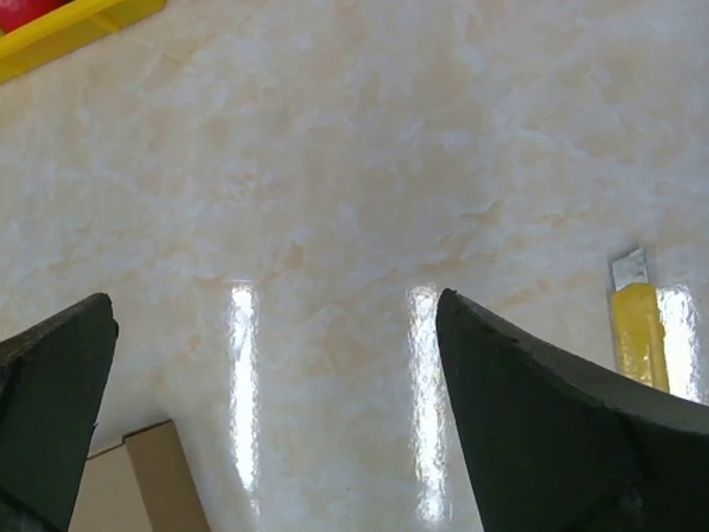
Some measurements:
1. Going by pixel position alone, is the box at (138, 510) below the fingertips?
Yes.
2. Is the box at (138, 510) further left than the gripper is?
yes
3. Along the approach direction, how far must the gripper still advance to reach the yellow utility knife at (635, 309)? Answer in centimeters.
Around 8.4 cm forward.
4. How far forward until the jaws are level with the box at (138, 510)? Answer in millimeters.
Looks like 13 mm.
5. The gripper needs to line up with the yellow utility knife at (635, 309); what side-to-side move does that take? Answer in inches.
About 8.0 in to the right.
